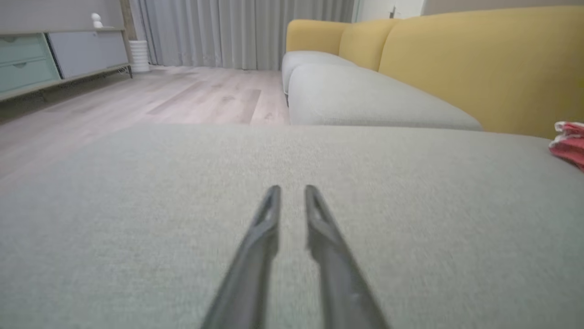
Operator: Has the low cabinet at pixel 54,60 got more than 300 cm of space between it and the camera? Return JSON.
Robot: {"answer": false}
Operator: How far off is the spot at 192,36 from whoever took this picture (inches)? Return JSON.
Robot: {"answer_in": 126.7}
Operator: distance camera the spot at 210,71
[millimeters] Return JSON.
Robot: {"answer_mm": 3081}
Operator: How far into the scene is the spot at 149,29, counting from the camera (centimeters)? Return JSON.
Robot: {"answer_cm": 311.2}
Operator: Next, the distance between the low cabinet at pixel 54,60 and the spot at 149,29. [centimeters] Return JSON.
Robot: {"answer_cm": 204.8}
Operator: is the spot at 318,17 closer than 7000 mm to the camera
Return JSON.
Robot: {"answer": true}
